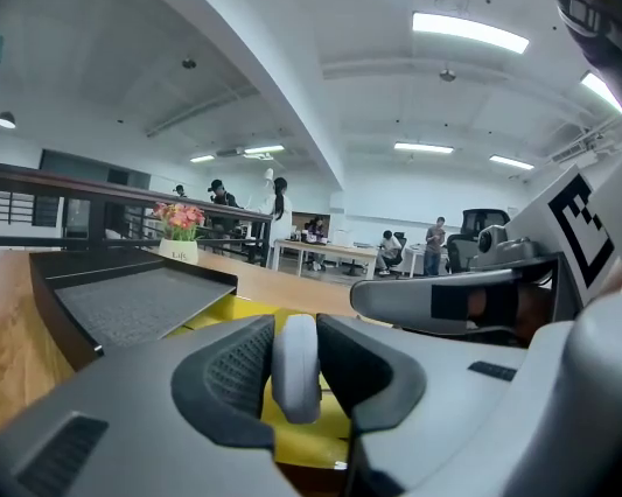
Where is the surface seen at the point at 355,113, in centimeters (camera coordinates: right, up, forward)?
(102.7, 293.4, 319.6)

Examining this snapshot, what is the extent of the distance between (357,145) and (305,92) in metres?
3.036

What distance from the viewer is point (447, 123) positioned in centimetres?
282.5

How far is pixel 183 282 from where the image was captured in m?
0.226

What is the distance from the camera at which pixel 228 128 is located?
12.676ft

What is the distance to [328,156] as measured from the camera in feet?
10.033

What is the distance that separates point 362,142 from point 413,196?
2.139 m

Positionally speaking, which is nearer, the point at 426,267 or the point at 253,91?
the point at 253,91

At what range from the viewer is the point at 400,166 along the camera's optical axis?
15.017ft

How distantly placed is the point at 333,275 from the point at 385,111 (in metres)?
3.931

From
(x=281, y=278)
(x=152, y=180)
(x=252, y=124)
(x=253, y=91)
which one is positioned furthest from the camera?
(x=152, y=180)

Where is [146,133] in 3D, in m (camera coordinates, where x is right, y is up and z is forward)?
(-5.151, 3.514, 3.495)

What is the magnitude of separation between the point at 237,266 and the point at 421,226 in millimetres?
5482

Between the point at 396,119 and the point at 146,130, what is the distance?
7.083 metres

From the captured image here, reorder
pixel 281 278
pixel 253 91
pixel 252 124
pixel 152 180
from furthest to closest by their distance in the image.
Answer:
pixel 152 180, pixel 252 124, pixel 253 91, pixel 281 278

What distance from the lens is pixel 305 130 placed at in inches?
78.59

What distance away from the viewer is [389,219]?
4.980 m

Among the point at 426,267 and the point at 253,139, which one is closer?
the point at 426,267

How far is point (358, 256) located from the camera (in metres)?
1.814

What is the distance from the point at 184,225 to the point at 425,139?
506.7 cm

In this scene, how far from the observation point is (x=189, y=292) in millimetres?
205

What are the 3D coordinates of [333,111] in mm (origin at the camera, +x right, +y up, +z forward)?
(480, 2691, 2883)
